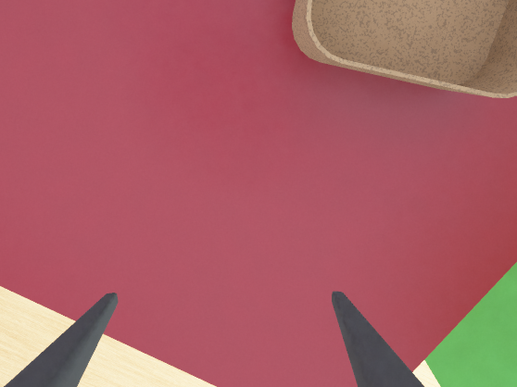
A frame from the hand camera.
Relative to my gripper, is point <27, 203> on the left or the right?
Left

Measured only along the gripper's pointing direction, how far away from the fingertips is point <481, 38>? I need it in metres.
Approximately 0.175 m

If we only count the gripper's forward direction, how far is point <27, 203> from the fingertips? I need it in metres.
Approximately 0.170 m

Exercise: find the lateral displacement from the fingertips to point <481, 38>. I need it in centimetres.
Right: 17.1 cm

